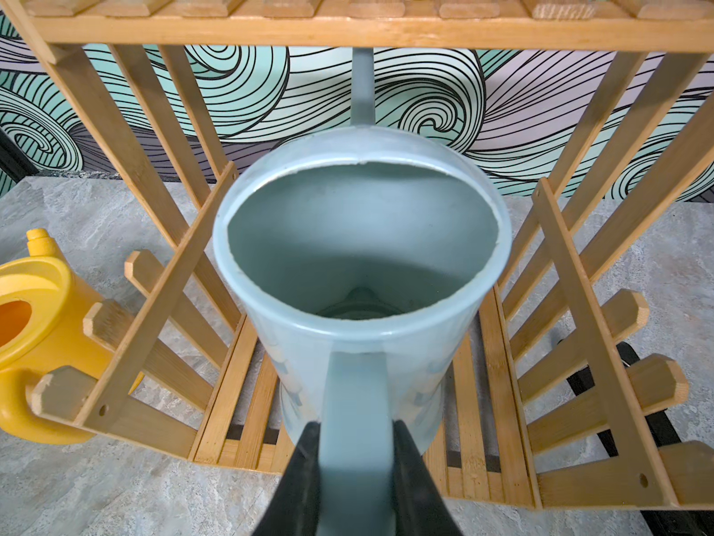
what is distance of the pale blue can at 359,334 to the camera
The pale blue can at 359,334 sits about 9.5 cm away.
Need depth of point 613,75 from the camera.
Maybe 18.9 cm.
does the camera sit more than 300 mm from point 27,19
No
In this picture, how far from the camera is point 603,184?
Roughly 19.3 cm from the viewpoint.
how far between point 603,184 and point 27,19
I get 30.1 cm.
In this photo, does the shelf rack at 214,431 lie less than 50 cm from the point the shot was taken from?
Yes
